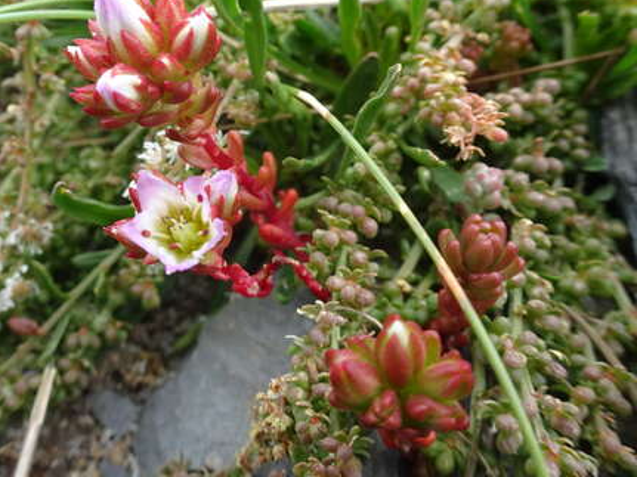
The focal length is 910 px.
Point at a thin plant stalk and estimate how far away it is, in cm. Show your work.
Pixel: (65, 306)
Edge pixels: (2, 371), (123, 247)
Span in the image = √((123 − 2)² + (371 − 247)²) = 173 px
Actual span ≈ 2.4 cm
Distance = focal length × actual span / span in the image = 910 × 2.4 / 173 = 12.6 cm
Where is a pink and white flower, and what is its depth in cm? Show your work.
Pixel: (178, 219)
Edge pixels: (110, 235), (234, 203)
Span in the image = √((234 − 110)² + (235 − 203)²) = 128 px
Actual span ≈ 1.4 cm
Distance = focal length × actual span / span in the image = 910 × 1.4 / 128 = 10.0 cm
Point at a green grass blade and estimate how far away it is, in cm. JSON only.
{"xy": [253, 19], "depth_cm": 11.2}
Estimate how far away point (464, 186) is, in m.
0.115
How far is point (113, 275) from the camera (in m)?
0.131
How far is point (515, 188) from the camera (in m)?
0.118
